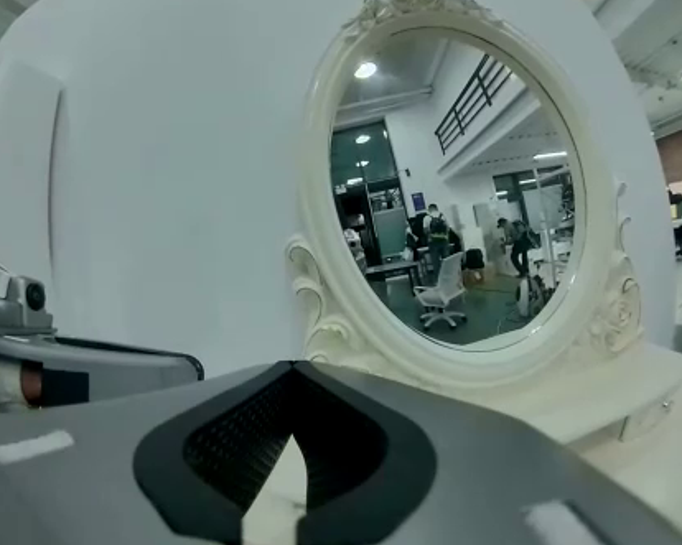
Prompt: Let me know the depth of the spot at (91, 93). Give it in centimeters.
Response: It's 36.7 centimetres away.

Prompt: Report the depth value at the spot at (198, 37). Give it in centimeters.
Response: Estimated at 34.1 centimetres.

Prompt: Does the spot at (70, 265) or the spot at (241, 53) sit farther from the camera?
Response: The spot at (70, 265) is deeper.

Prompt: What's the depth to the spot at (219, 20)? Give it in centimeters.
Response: About 33.4 centimetres.

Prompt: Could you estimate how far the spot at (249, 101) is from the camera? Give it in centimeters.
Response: Somewhere near 35.9 centimetres.

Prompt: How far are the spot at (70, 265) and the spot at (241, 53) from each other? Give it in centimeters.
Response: They're about 68.2 centimetres apart.

